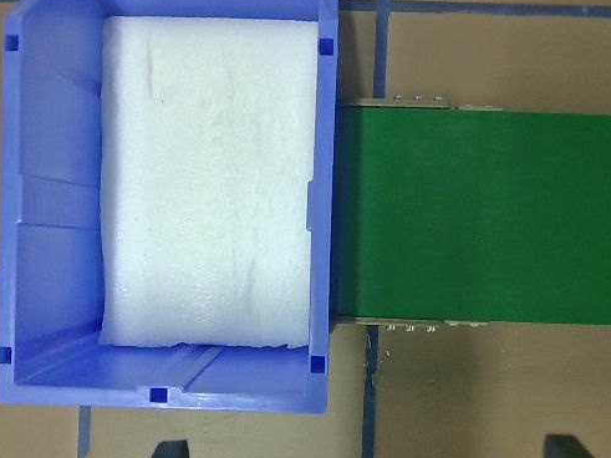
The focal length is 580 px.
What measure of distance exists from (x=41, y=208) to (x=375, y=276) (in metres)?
0.229

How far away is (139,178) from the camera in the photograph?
45.6 centimetres

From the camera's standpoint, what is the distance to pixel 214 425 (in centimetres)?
48.5

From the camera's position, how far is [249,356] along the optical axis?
1.419 feet

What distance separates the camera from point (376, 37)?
1.592ft

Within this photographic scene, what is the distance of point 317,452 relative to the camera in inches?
18.90

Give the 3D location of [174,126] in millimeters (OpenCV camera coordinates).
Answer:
(-102, -80, 457)

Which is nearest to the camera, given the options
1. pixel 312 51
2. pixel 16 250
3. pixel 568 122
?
pixel 16 250

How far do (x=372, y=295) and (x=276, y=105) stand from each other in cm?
16.6

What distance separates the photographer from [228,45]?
458 millimetres

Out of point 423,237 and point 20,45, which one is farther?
point 423,237

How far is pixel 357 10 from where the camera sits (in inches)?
19.19

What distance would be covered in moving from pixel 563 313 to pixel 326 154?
0.206 meters

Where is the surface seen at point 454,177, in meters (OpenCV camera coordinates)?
(0.107, -0.037, 0.412)

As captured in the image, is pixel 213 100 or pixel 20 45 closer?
pixel 20 45

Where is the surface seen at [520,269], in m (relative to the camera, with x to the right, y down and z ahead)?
(0.153, 0.029, 0.407)

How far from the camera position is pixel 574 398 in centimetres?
47.1

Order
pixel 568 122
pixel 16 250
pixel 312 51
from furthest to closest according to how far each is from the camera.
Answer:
pixel 312 51 > pixel 568 122 > pixel 16 250

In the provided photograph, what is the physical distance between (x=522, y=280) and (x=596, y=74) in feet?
0.654

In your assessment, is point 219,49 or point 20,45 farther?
point 219,49

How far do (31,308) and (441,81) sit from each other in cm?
35.4

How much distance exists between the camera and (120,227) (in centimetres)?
45.5

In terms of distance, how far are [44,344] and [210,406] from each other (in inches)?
5.08
